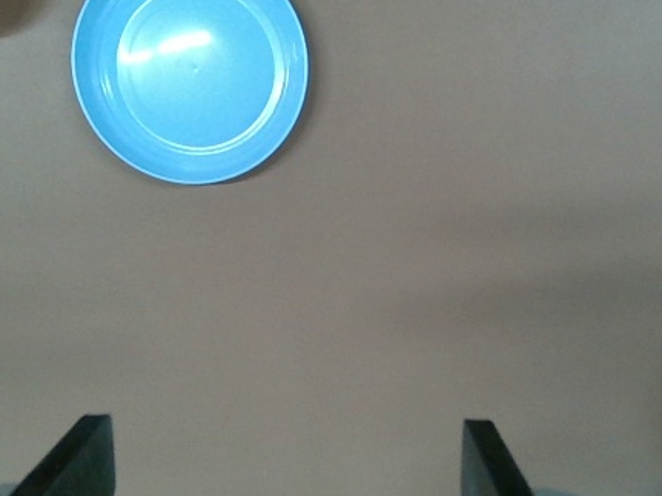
[INFO] hand lateral shift for the blue plate at pixel 191,52: left by 108 mm
[INFO] the blue plate at pixel 191,52 height off gripper centerline, wrist view: up by 160 mm
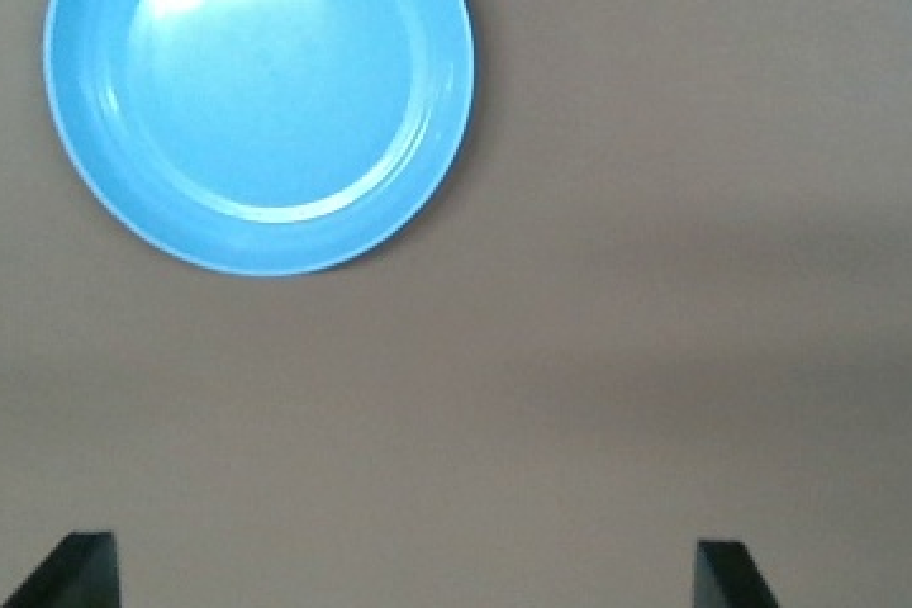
[INFO] hand lateral shift for the blue plate at pixel 262,44: left by 91 mm
[INFO] the blue plate at pixel 262,44 height off gripper centerline, wrist view: up by 101 mm
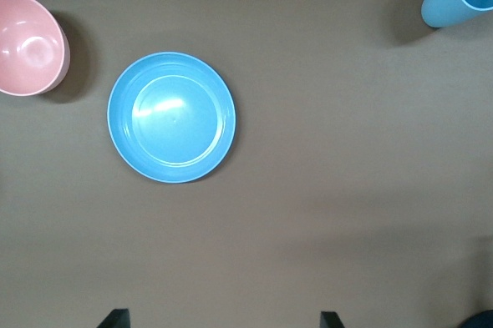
[INFO] hand lateral shift for the blue plate at pixel 172,117: left by 109 mm
[INFO] the blue plate at pixel 172,117 height off gripper centerline, wrist view: up by 153 mm
